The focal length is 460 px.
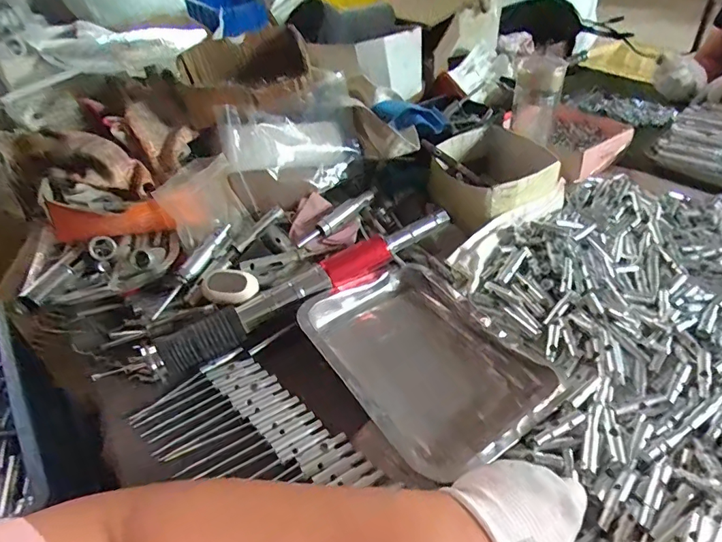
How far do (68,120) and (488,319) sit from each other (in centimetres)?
55.7

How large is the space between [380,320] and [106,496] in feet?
1.089

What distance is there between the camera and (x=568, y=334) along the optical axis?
0.490 metres

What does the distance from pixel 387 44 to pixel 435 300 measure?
0.421m

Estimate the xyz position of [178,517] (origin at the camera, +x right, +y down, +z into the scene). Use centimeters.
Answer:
(-10.9, 14.8, 27.9)

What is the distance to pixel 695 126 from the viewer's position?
30.69 inches

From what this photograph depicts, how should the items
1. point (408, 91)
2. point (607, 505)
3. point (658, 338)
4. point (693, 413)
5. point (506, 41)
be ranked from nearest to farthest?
point (607, 505)
point (693, 413)
point (658, 338)
point (408, 91)
point (506, 41)

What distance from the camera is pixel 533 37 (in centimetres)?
107.5

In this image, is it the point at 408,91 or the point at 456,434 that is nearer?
the point at 456,434

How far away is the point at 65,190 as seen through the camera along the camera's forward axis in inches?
21.34

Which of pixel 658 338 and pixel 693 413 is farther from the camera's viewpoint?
pixel 658 338

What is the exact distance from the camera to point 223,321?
49.8 centimetres

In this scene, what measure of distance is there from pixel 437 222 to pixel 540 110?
27.0cm

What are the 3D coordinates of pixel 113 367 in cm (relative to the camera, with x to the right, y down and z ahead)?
(-26.6, 10.3, 49.9)

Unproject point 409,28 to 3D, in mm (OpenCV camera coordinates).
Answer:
(79, -396, 761)

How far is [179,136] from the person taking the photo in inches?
22.24

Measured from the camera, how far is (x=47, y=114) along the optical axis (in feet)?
1.880

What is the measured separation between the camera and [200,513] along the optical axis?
28.1cm

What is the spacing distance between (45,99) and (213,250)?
26.1 cm

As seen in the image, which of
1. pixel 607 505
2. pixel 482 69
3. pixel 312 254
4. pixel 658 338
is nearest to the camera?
pixel 607 505

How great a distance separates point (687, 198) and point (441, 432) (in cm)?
52.7

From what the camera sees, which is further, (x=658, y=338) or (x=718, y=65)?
(x=718, y=65)

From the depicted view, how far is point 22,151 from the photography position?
0.564 metres
